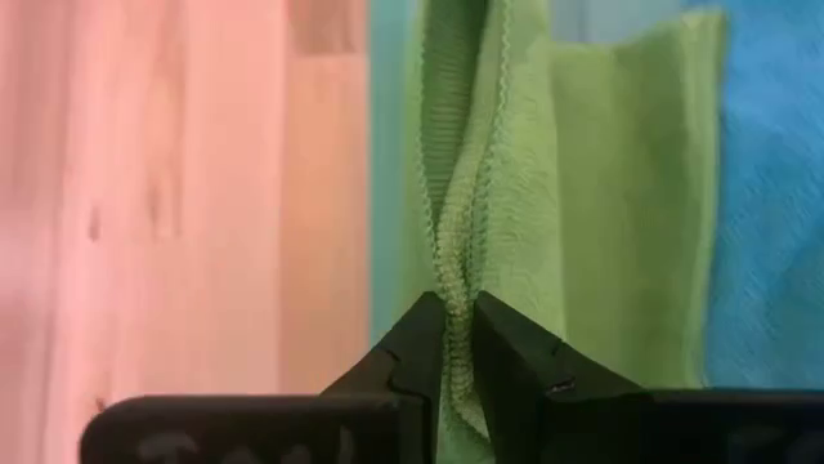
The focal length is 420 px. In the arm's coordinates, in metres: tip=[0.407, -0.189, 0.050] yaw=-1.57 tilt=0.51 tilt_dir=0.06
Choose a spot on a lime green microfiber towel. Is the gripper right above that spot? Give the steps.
Lime green microfiber towel: at (581, 193)
Spot straight below the gripper: (444, 301)
Offset right in the image ≈ 0.046 m
Offset up in the image ≈ 0.037 m
Image right, in the arm's axes = (cos(yaw), sin(yaw)) = (cos(-1.57), sin(-1.57)) = (0.001, -1.000)
Image up, in the arm's axes = (-sin(yaw), cos(yaw)) = (1.000, 0.001)
Move = offset right · image right + offset up · image up = 0.046 · (0.001, -1.000) + 0.037 · (1.000, 0.001) = (0.037, -0.046) m
New position = tip + move = (0.407, -0.189) + (0.037, -0.046) = (0.444, -0.235) m
Distance to move = √(0.037² + (-0.046)²) = 0.059 m
Lined up (within 0.02 m)? 0.059 ≥ 0.02, so no
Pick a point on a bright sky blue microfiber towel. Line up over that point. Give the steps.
Bright sky blue microfiber towel: at (773, 193)
Spot straight below the gripper: (444, 301)
Offset right in the image ≈ 0.101 m
Offset up in the image ≈ 0.033 m
Image right, in the arm's axes = (cos(yaw), sin(yaw)) = (cos(-1.57), sin(-1.57)) = (0.001, -1.000)
Image up, in the arm's axes = (-sin(yaw), cos(yaw)) = (1.000, 0.001)
Move = offset right · image right + offset up · image up = 0.101 · (0.001, -1.000) + 0.033 · (1.000, 0.001) = (0.033, -0.101) m
New position = tip + move = (0.407, -0.189) + (0.033, -0.101) = (0.440, -0.290) m
Distance to move = √(0.033² + (-0.101)²) = 0.106 m
Lined up already (within 0.02 m)? 0.106 ≥ 0.02, so no
